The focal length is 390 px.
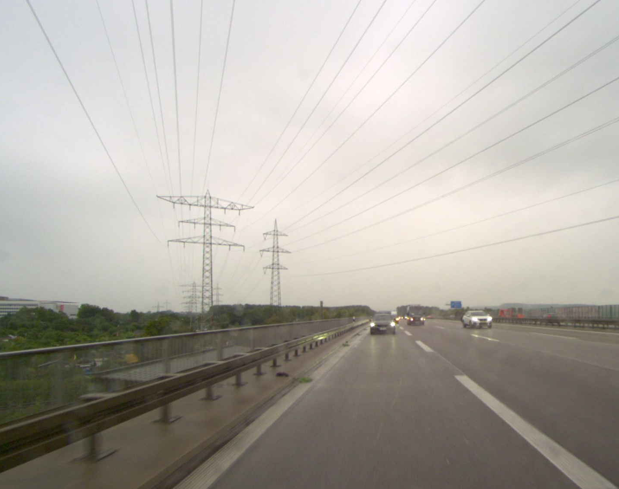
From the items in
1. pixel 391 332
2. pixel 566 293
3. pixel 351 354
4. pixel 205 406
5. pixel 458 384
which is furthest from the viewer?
pixel 391 332

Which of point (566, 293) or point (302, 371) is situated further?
point (302, 371)

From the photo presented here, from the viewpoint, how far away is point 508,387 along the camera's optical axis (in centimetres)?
776

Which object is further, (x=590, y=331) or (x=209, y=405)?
(x=209, y=405)

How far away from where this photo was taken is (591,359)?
4.08 metres

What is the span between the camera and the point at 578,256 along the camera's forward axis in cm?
449

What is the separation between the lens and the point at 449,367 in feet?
36.5

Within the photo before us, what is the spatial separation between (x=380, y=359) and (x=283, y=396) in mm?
7009

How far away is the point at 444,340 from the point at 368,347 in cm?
623

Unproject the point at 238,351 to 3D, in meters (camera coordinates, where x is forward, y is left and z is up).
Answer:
(10.65, 1.82, -2.87)

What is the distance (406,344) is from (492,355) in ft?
23.6

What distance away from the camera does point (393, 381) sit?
28.6 ft

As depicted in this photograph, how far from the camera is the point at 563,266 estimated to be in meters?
4.67

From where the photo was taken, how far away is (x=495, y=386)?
7882 mm

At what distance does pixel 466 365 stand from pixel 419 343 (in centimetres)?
961

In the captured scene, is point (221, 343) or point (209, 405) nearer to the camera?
point (209, 405)

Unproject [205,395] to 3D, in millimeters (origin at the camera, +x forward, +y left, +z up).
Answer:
(5827, 1497, -2201)

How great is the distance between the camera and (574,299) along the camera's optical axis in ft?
14.9

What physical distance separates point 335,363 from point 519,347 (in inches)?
374

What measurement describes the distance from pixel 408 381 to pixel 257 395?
12.6ft

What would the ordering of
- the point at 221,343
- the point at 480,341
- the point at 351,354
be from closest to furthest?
the point at 221,343 → the point at 351,354 → the point at 480,341

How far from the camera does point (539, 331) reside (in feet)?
88.2

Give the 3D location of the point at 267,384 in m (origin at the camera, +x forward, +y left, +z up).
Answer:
(8.77, 0.93, -3.14)
